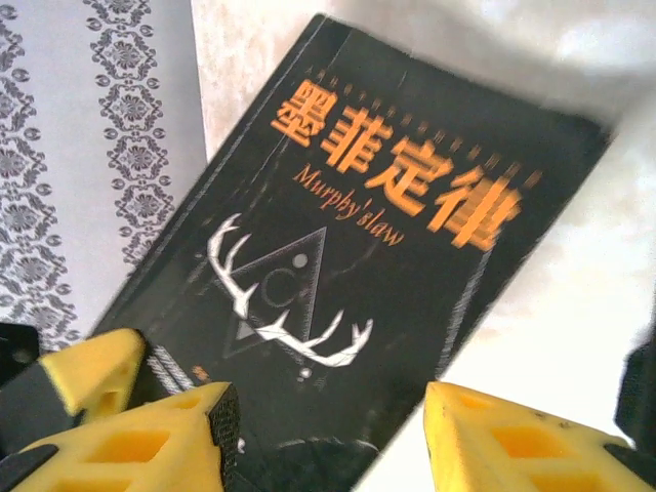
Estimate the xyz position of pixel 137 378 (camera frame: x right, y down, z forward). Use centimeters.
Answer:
(-8.8, 5.9, 18.5)

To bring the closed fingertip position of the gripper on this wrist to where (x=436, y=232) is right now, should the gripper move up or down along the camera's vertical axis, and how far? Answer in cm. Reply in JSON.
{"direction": "up", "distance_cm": 4.2}

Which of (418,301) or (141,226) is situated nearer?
(418,301)

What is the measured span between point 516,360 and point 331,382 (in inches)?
3.80

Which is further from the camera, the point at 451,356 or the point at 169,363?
the point at 169,363

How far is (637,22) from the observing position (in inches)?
5.25

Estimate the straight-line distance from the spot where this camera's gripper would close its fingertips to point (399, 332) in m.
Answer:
0.062

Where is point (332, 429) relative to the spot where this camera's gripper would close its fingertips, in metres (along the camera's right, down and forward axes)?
(0.001, 0.031, 0.056)

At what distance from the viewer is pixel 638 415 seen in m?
0.138

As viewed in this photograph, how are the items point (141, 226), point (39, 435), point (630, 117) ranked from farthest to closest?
point (141, 226) → point (39, 435) → point (630, 117)

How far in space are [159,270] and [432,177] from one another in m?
0.134

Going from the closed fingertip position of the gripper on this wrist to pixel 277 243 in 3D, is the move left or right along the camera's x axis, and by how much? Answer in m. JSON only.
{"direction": "left", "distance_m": 0.023}

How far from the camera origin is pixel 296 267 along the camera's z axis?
0.557 ft

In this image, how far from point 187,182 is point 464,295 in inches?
18.60

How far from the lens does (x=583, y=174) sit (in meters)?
0.140

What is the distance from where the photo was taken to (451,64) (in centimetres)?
19.4

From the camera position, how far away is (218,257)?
0.606 feet

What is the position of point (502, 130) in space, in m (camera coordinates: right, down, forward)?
(0.067, -0.046, 0.153)

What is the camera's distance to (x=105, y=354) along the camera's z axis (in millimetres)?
179

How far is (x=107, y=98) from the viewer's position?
47.1 centimetres

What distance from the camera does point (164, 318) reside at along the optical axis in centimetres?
18.7

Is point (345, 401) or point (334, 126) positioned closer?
point (345, 401)

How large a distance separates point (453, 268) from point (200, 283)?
111mm

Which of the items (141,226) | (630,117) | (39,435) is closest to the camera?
(630,117)

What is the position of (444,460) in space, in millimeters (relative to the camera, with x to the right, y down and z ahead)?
(23, 42, 79)

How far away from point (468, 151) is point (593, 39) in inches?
2.25
